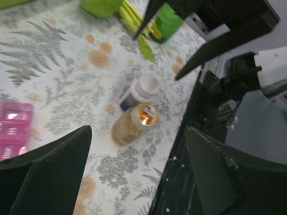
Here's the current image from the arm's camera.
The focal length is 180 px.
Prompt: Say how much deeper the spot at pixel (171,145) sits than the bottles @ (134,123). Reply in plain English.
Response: by 11.9 cm

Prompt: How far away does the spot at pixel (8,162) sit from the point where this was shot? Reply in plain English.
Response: Looks like 7.1 cm.

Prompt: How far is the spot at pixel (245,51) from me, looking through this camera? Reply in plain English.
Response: The camera is 64.9 cm from the spot at pixel (245,51).

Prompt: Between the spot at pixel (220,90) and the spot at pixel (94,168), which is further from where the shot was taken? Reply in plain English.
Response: The spot at pixel (220,90) is further away.

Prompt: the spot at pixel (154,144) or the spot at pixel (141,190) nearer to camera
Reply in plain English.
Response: The closer one is the spot at pixel (141,190).

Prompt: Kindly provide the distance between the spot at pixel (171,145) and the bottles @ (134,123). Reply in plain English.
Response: Around 15.3 cm, point to point.

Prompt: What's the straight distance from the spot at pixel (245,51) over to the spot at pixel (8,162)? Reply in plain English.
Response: approx 76.8 cm

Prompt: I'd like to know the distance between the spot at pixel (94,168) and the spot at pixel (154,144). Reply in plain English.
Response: 12.8 cm or so.

